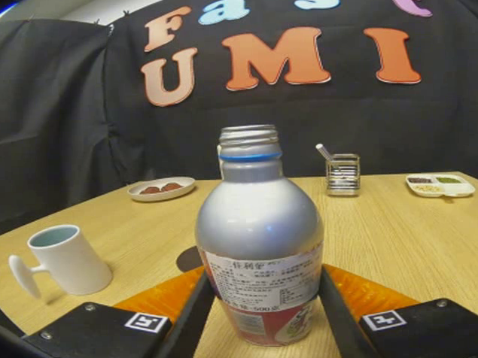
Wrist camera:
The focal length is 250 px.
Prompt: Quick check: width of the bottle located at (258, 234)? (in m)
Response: 0.061 m, roughly.

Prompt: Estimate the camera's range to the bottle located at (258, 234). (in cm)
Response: 10.1 cm, roughly.

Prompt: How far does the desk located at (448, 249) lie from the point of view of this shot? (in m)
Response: I'd estimate 0.248 m.

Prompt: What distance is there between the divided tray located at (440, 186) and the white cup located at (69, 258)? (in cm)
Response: Around 72.4 cm, point to point.

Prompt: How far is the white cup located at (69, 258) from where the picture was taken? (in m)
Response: The white cup located at (69, 258) sits about 0.207 m away.

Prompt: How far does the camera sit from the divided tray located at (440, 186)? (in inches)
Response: That's 19.1 in.

